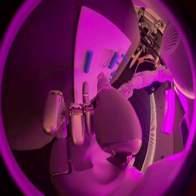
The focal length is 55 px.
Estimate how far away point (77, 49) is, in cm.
9.1
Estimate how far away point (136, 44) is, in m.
0.367
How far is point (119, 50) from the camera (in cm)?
21.8
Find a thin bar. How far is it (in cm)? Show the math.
Location: (88, 61)
Endpoints: (85, 72), (90, 50)
Size in pixels = √((90 − 85)² + (72 − 50)²) = 23 px
True size ≈ 4.9 cm
Distance from the camera = focal length × true size ÷ size in pixels = 55 × 4.9 ÷ 23 = 11.7 cm
